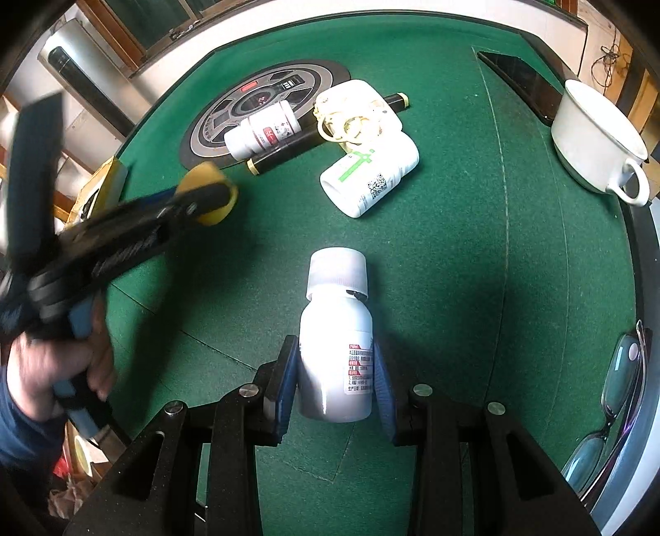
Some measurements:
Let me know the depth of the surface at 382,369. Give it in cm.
The surface at 382,369 sits about 8.9 centimetres away.
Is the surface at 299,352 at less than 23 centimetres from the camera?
yes
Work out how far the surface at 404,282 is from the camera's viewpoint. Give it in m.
Around 0.137 metres.
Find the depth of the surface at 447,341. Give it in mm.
121 millimetres from the camera.
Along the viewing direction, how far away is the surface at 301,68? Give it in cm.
Somewhere near 25.0 centimetres.
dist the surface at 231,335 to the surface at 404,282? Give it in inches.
Roughly 4.4 inches.
